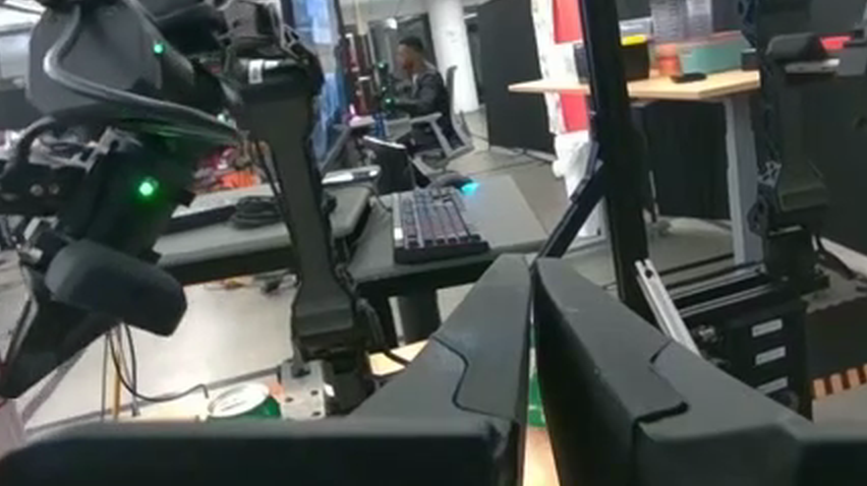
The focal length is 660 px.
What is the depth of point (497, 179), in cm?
162.4
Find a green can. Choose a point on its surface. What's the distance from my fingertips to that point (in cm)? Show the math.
Where the fingertips would meet: at (531, 284), depth ≈ 11.0 cm
Green can: at (245, 403), depth ≈ 58.0 cm
Ahead = object depth − fingertip depth = 58.0 − 11.0 = 47.0 cm
Right of the fingertips ≈ -20.8 cm
Down from the fingertips ≈ 18.9 cm
Total distance = √(ahead² + right² + down²) = √(47.0² + (-20.8)² + 18.9²) = 54.8 cm
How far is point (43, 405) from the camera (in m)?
2.79
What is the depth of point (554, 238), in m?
0.79
